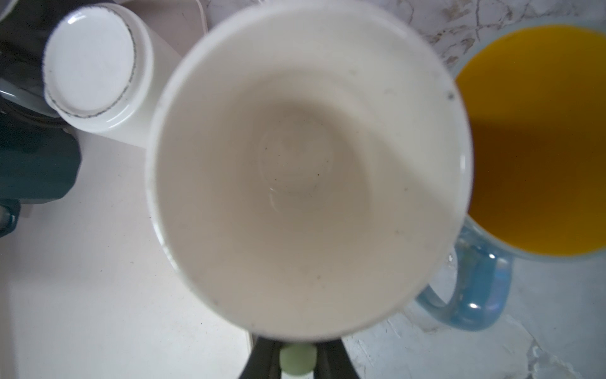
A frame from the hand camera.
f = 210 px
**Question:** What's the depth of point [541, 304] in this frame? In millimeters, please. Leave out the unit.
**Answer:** 177

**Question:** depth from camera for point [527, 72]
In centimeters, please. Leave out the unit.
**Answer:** 9.5

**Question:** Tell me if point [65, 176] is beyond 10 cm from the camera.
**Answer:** yes

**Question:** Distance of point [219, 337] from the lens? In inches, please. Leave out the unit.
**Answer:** 8.1

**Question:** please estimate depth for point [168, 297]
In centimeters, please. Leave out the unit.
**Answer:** 21.2

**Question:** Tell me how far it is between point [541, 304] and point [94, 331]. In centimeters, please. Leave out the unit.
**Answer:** 42.0

